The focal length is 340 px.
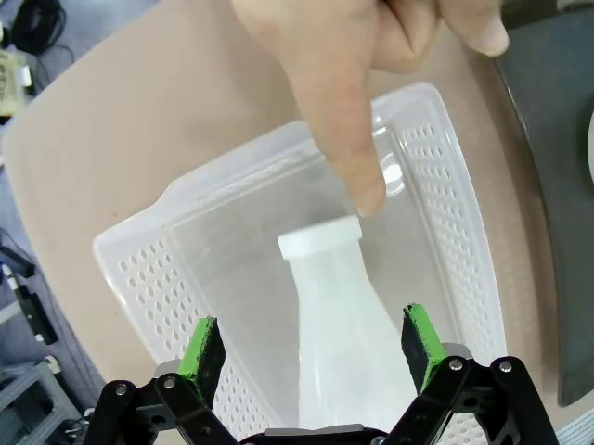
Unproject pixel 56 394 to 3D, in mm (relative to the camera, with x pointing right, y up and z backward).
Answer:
(-1279, -894, -1297)

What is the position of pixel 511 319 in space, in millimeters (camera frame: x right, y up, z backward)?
(185, -80, -240)

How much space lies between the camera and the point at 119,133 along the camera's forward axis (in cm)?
22.7

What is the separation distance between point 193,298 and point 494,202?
24.0 cm

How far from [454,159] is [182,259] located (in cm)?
20.1

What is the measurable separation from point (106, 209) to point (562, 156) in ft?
1.222

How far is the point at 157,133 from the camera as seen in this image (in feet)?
0.741

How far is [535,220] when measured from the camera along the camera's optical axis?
0.724 feet

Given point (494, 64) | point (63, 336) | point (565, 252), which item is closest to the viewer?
point (494, 64)

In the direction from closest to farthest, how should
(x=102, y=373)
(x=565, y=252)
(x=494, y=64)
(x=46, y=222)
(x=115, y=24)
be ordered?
(x=494, y=64) → (x=565, y=252) → (x=46, y=222) → (x=102, y=373) → (x=115, y=24)

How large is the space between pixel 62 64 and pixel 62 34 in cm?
14.2

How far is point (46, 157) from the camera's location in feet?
0.765

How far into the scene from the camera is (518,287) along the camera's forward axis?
0.233 m

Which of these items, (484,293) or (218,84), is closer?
(484,293)

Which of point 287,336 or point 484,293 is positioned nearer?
point 484,293

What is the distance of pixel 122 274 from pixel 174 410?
12.9 centimetres

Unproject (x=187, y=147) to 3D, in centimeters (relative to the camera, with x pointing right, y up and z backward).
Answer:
(-7.8, 5.7, -23.0)

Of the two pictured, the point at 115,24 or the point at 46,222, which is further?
the point at 115,24

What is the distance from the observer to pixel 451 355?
10.2 centimetres

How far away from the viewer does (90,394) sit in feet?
4.513

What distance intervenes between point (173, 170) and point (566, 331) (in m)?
0.379

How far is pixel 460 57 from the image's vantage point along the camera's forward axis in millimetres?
201

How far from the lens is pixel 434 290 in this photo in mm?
239
